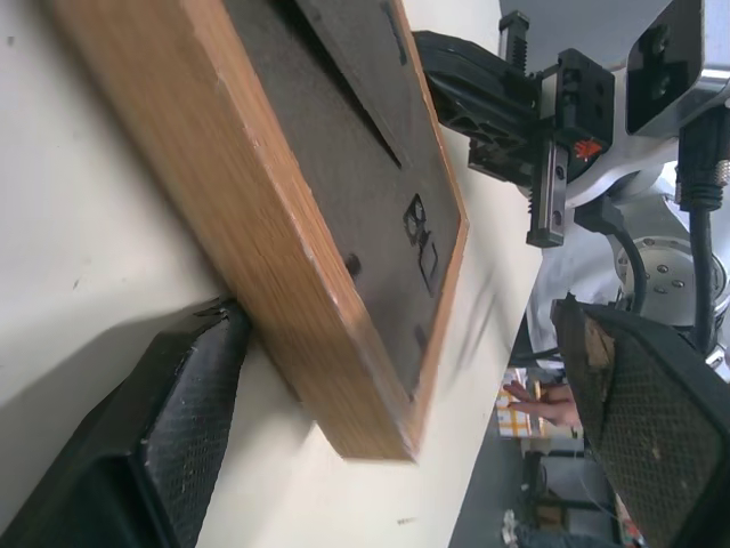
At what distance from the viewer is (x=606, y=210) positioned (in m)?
0.22

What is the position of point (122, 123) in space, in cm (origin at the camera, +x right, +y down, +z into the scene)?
(-4.3, -2.7, 7.8)

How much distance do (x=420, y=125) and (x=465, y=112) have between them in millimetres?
42

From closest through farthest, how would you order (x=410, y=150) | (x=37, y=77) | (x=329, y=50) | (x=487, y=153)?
1. (x=37, y=77)
2. (x=329, y=50)
3. (x=410, y=150)
4. (x=487, y=153)

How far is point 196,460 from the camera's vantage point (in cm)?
7.1

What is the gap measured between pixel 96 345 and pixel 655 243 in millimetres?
285

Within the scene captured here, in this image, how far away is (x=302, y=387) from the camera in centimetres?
9.9

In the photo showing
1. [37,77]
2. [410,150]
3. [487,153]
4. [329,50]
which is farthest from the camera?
[487,153]

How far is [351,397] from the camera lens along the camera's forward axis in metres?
0.10

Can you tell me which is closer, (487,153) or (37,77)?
(37,77)

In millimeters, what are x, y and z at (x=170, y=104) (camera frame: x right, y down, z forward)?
(-29, -26, 67)

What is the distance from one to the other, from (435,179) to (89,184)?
11.2cm

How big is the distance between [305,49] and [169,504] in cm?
8.1

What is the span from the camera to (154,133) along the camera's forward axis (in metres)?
0.07

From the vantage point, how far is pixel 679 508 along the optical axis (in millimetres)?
64

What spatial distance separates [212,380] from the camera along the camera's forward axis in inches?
2.97

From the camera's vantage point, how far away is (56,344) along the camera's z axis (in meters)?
0.07

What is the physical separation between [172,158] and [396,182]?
0.214ft

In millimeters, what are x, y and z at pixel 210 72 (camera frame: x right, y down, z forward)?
(-22, -29, 63)

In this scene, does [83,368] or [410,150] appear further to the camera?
[410,150]

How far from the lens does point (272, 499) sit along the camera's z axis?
104 millimetres

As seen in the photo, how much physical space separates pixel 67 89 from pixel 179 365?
0.155 feet
